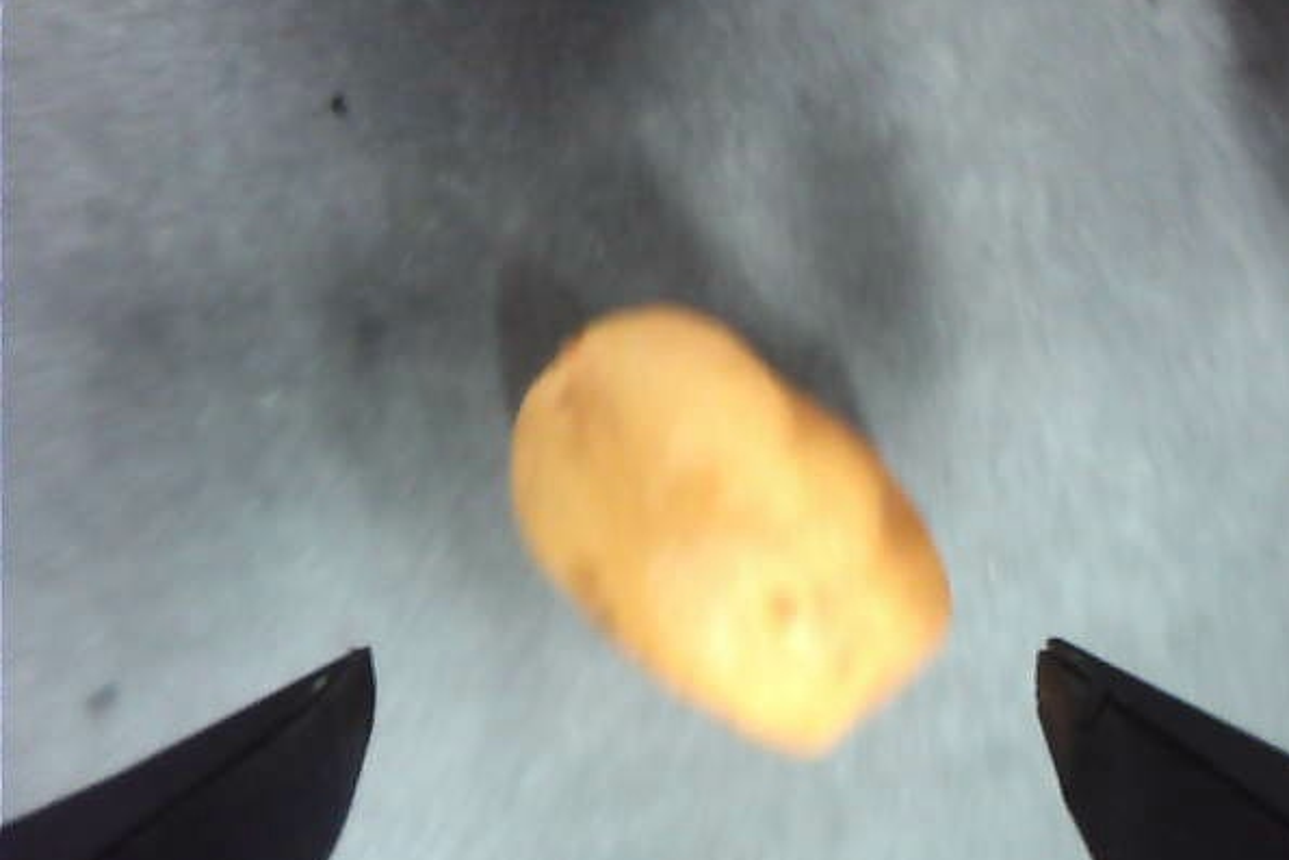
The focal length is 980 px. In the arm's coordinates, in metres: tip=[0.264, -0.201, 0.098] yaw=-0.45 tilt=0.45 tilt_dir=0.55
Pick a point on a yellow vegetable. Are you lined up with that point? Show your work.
Yellow vegetable: pixel (739, 540)
Spot straight below the gripper: (653, 637)
Offset right in the picture ≈ 0.014 m
Offset up in the picture ≈ 0.017 m
Picture right, in the arm's axes = (cos(yaw), sin(yaw)) = (cos(-0.45), sin(-0.45)) = (0.900, -0.435)
Picture up, in the arm's axes = (-sin(yaw), cos(yaw)) = (0.435, 0.900)
Move = offset right × picture right + offset up × picture up = 0.014 × (0.900, -0.435) + 0.017 × (0.435, 0.900) = (0.020, 0.009) m
Target = tip + move = (0.264, -0.201) + (0.020, 0.009) = (0.284, -0.192) m
Distance to move = √(0.020² + 0.009²) = 0.022 m
Lined up (within 0.02 m)? 0.022 ≥ 0.02, so no
